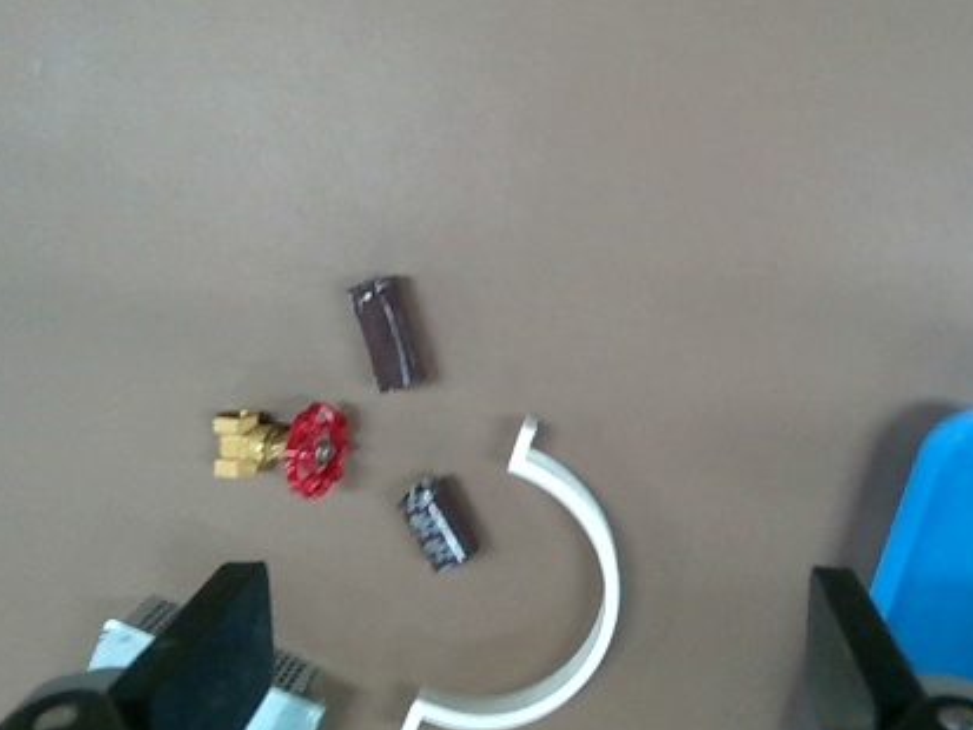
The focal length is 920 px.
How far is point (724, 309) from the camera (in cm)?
52.6
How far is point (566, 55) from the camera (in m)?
0.52
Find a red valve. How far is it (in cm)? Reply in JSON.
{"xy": [319, 432], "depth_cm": 49.7}
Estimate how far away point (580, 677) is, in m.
0.52
